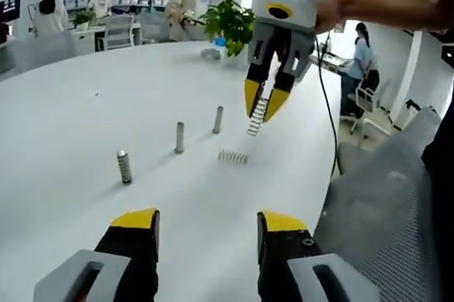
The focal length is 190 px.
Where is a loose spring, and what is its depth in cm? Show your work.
Position in the image: (232, 157)
Edge pixels: (218, 154), (247, 160)
Apparent span = √((247 − 218)² + (160 − 154)²) = 30 px
Physical span ≈ 5.4 cm
Depth = focal length × physical span / apparent span = 190 × 5.4 / 30 = 34.2 cm
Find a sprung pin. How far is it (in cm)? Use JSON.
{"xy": [123, 165], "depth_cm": 23.0}
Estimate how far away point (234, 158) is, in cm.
33.7
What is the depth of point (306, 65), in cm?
20.3
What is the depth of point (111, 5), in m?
3.954
